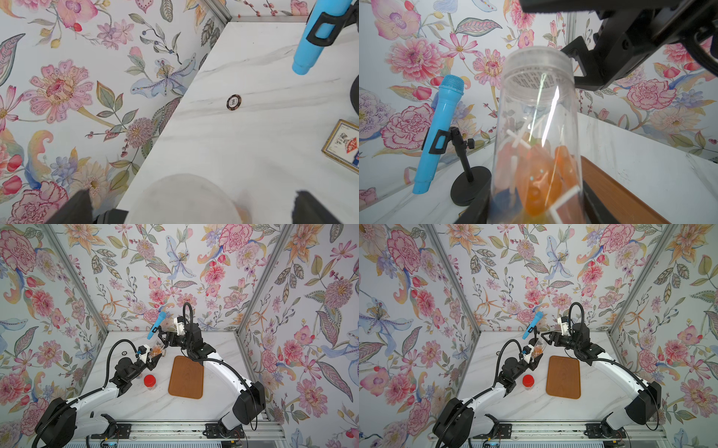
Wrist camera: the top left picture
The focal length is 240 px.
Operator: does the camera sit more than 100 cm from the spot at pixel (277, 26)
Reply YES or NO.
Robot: NO.
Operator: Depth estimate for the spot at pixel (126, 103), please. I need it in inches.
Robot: 29.2 in.
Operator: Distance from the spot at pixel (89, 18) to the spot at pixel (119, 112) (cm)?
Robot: 25.9 cm.
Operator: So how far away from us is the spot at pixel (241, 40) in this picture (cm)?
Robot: 68.2 cm.
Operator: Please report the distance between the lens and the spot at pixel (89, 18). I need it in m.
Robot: 0.620 m.
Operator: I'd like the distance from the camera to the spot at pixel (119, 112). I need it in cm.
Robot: 73.7 cm.
